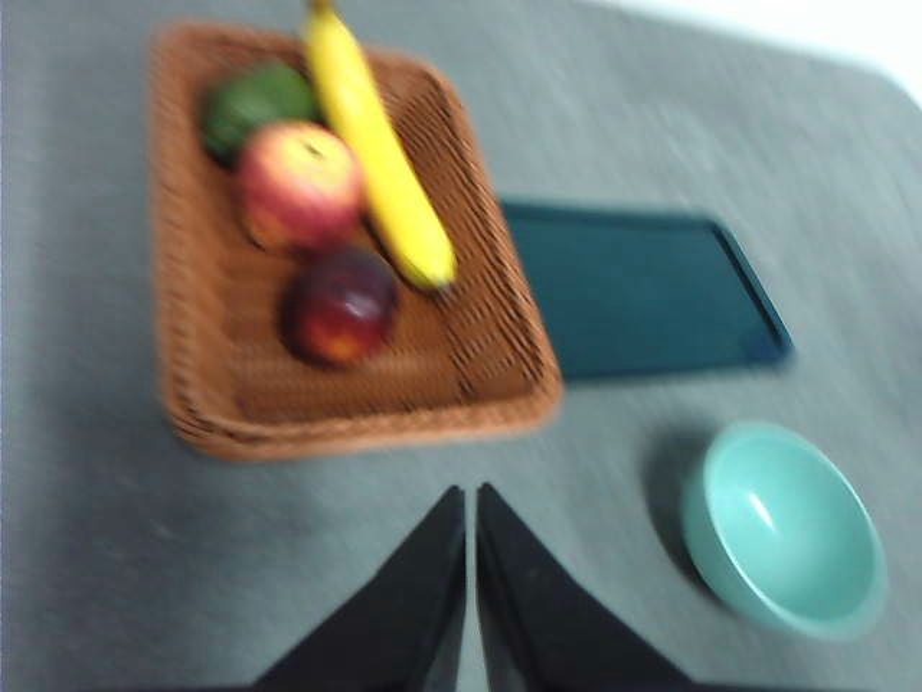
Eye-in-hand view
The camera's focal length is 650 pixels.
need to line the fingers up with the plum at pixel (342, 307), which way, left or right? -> left
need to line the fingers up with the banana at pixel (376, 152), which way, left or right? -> left
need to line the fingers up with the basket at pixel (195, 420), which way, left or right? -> left
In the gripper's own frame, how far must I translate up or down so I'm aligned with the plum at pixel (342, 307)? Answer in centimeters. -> down 2.5
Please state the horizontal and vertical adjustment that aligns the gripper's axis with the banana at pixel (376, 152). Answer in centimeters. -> left 6.0; up 4.2
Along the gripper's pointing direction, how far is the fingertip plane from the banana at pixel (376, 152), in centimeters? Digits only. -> 31.9
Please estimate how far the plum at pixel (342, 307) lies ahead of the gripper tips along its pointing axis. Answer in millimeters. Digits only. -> 207
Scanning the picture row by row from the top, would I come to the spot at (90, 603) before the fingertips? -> no
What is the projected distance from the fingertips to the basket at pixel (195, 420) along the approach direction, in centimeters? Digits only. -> 13.9
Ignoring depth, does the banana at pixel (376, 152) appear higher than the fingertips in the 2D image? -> yes
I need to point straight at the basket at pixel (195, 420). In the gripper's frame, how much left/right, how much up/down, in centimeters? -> left 11.6; down 5.3
